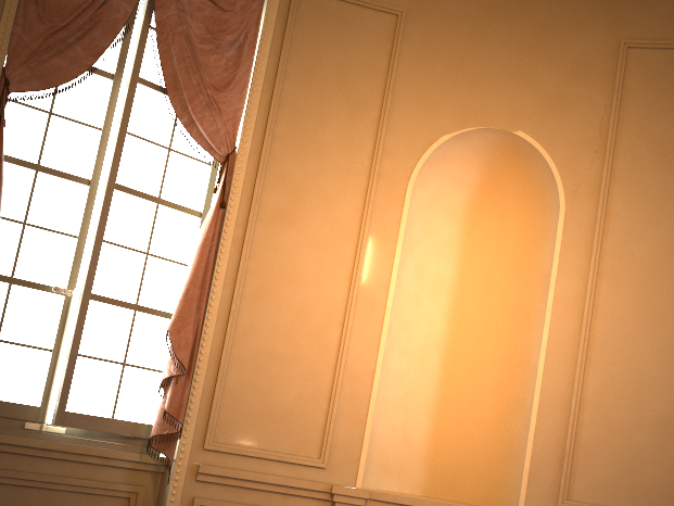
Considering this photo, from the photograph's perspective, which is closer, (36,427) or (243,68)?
(36,427)

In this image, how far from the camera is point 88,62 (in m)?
5.32

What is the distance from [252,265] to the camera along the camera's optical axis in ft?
18.3

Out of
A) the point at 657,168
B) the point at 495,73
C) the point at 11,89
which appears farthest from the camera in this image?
the point at 495,73

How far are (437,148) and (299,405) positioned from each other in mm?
1763

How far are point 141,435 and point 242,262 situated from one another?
112 cm

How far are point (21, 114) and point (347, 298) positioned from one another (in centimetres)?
202

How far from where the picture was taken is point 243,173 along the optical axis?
18.5 feet

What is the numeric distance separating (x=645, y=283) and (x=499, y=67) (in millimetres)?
1608

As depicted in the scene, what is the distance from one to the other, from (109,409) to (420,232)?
2130 mm

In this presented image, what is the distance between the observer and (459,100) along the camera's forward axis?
5.90 metres

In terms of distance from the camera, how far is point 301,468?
543 centimetres

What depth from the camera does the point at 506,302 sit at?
600cm

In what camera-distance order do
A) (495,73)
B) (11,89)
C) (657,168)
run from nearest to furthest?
(11,89) → (657,168) → (495,73)

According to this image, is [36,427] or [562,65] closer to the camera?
[36,427]

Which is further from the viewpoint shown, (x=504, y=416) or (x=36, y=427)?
(x=504, y=416)

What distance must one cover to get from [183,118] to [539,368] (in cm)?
248

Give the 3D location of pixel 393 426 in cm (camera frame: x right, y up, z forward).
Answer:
(34, -105, 581)

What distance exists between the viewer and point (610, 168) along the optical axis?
562cm

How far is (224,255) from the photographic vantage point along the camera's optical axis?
5530 mm

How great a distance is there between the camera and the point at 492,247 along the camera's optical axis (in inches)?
242

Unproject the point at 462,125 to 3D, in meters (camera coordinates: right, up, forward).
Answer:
(0.77, 0.78, 5.87)

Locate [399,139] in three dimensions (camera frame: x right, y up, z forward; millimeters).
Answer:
(383, 683, 5846)
